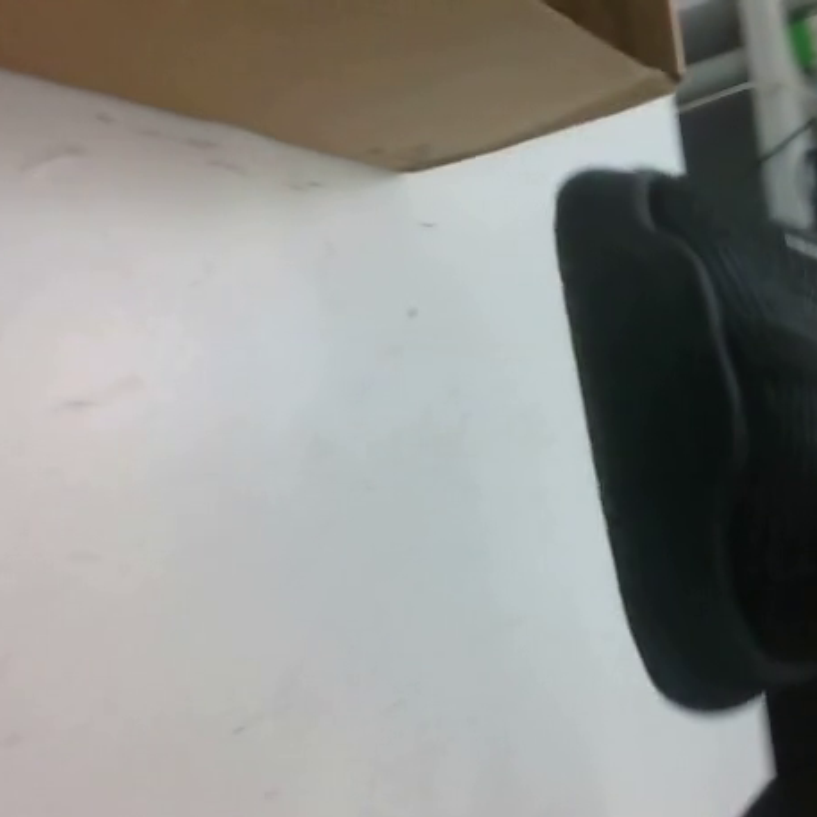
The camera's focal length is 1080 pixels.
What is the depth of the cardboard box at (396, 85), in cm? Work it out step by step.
True span ≈ 20.1 cm
Endpoints: (74, 85), (673, 85)
Span in pixels = 673 − 74 = 599 px
Distance from the camera = focal length × true span ÷ span in pixels = 1080 × 20.1 ÷ 599 = 36.2 cm
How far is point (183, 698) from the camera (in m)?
0.315
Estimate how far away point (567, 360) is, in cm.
58.8
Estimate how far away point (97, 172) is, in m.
0.317
